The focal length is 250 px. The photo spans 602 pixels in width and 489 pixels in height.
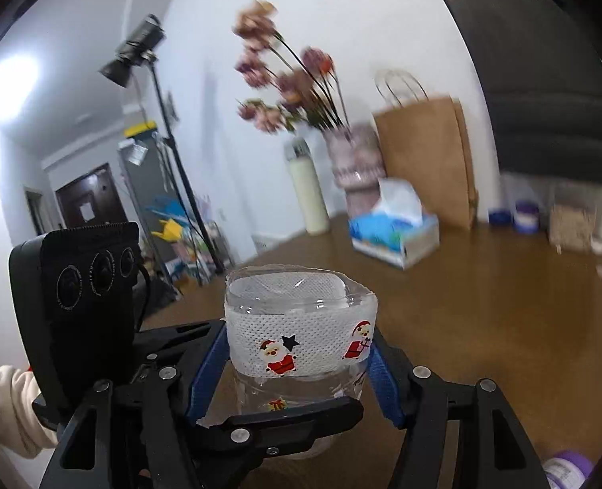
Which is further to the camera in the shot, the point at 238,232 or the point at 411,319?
the point at 238,232

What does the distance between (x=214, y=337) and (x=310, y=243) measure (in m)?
0.47

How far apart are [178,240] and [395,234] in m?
2.21

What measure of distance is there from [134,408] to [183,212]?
239.0cm

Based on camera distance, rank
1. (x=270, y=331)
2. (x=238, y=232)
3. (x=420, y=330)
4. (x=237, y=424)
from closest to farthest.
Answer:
1. (x=237, y=424)
2. (x=270, y=331)
3. (x=420, y=330)
4. (x=238, y=232)

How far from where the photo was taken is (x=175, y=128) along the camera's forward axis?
1.70 m

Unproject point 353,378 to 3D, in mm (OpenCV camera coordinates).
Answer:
(25, 61, 99)

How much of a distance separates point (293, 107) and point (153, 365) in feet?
1.70

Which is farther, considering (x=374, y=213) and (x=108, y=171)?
(x=108, y=171)

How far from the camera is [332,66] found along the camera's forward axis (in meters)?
0.34

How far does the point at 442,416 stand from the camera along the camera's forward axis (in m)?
0.05

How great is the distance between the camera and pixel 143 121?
2.44 meters

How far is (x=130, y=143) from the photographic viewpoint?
2035 mm

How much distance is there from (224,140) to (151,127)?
6.012ft

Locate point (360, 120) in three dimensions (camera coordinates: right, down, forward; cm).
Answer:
(15.5, -32.1, 56.4)

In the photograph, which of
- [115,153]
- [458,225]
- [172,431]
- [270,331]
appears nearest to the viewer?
[172,431]

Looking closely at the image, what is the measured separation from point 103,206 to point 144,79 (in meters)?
2.15

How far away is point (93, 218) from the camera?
9.564 feet

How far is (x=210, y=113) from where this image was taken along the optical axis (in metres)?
1.16

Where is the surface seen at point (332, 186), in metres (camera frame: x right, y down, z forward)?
(0.100, -0.183, 0.760)

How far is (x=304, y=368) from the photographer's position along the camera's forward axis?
0.309 feet

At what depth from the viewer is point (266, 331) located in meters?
0.09
